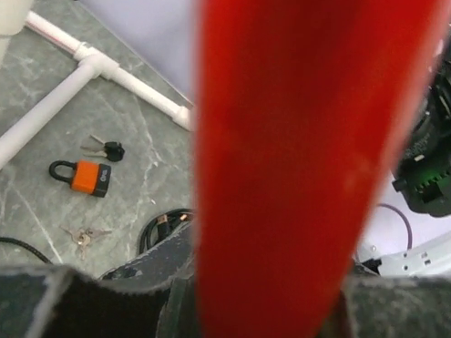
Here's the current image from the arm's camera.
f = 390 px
the small orange padlock span across = 3.9 centimeters.
distance camera to the small orange padlock = 50.7 centimeters.
